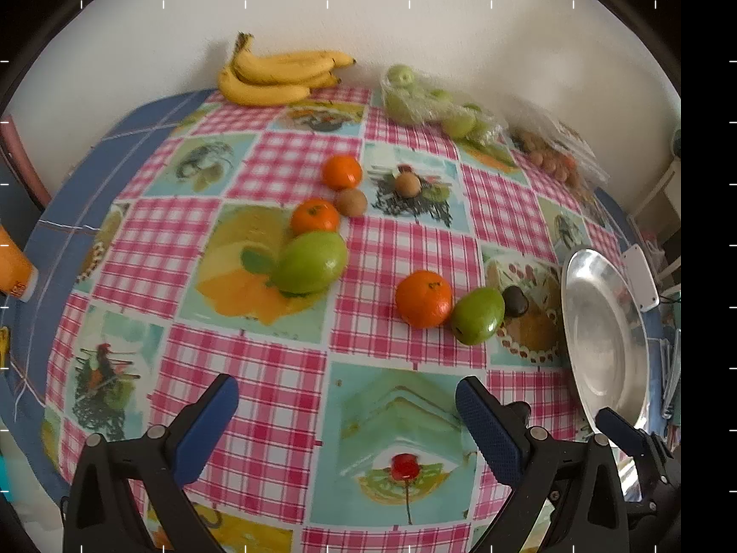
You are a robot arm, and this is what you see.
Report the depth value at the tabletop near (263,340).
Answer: about 17.3 cm
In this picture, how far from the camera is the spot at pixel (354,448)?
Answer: about 14.9 cm
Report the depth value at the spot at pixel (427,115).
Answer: about 26.9 cm
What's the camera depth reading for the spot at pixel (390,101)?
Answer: about 27.1 cm
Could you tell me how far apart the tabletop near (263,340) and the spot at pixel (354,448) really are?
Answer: about 9.5 cm
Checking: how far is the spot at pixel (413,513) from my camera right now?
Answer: about 12.9 cm
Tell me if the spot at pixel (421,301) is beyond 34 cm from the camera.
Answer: no
